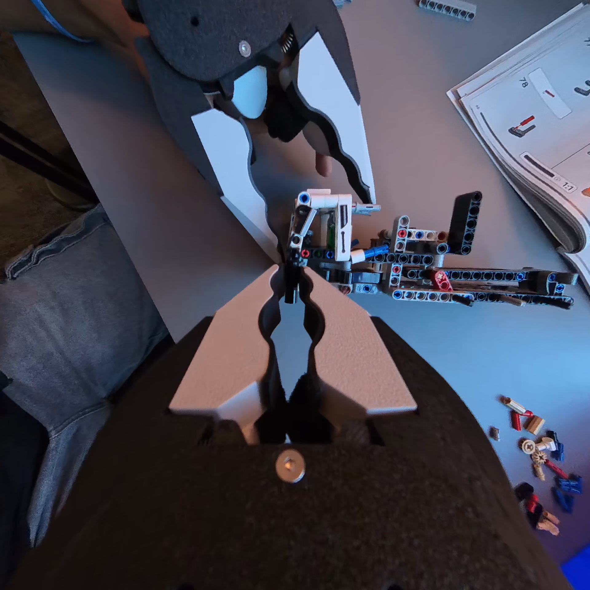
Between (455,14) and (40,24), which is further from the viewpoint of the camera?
(455,14)

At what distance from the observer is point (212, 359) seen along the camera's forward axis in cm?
7.8

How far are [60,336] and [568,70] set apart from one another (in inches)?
26.90

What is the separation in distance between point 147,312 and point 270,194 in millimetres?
326

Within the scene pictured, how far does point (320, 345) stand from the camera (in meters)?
0.083

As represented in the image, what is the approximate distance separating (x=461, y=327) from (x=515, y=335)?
0.176 ft

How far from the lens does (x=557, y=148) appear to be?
0.761 ft

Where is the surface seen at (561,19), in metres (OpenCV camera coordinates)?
(0.266, -0.275, 0.248)

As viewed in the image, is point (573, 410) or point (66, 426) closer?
point (573, 410)

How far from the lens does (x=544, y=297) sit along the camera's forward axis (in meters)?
0.175

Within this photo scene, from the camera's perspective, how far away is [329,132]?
0.156m

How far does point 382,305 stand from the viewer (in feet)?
0.746

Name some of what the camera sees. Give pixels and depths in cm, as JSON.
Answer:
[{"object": "black pin", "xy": [290, 289], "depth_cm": 14.7}]

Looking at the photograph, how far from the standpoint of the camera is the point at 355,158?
0.159m

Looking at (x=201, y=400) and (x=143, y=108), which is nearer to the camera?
(x=201, y=400)

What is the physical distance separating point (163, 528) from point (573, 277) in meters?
0.259

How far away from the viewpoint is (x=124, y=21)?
0.518ft

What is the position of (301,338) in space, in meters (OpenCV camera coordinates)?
(0.006, 0.039, 0.222)
